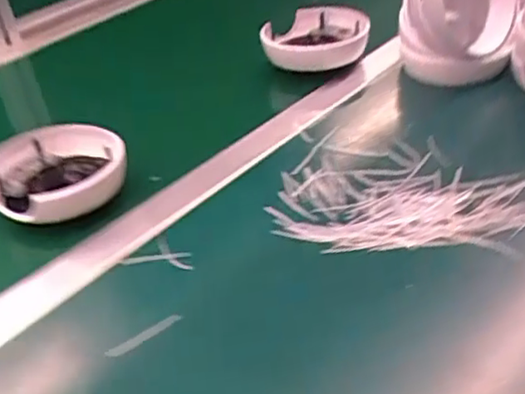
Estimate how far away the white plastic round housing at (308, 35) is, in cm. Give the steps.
Edges: (259, 39), (369, 31)
Physical span ~ 13.1 cm
Span in pixels = sqrt((369 - 259)**2 + (39 - 31)**2) = 110 px
Focal length ~ 650 px
Distance from the camera = focal length * physical span / span in pixels = 650 * 13.1 / 110 = 77.4 cm
